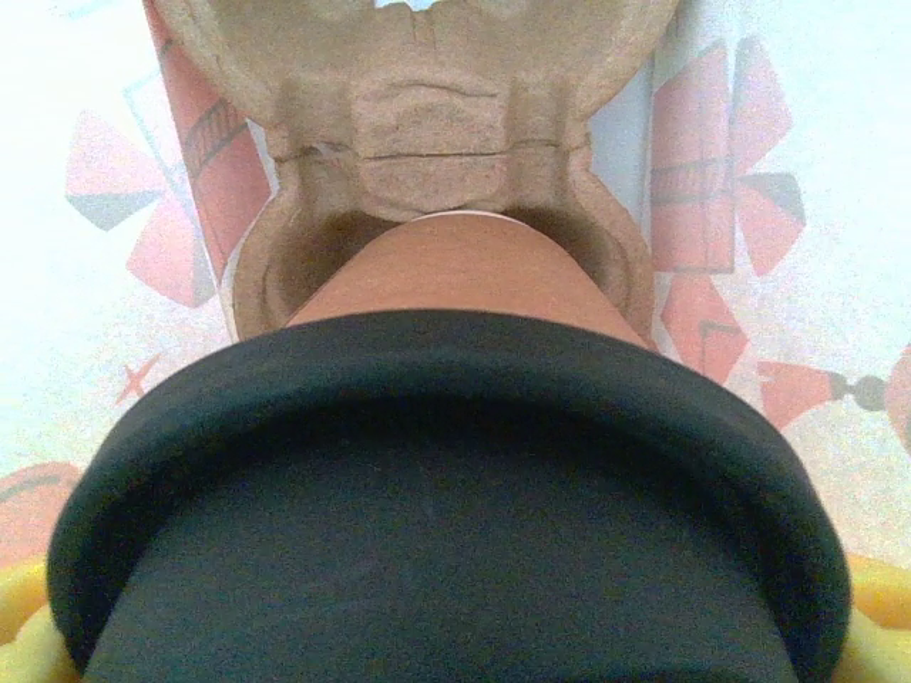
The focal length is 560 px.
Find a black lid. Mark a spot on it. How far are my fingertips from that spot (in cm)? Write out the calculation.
Where the fingertips would meet: at (463, 546), depth ≈ 9.3 cm
Black lid: at (441, 484), depth ≈ 5.3 cm
Ahead = object depth − fingertip depth = 5.3 − 9.3 = -4.0 cm
Right of the fingertips ≈ -0.2 cm
Down from the fingertips ≈ -2.1 cm
Distance = √(ahead² + right² + down²) = √((-4.0)² + (-0.2)² + (-2.1)²) = 4.5 cm
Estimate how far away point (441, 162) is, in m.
0.152
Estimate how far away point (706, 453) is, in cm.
6.0
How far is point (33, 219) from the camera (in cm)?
16.5
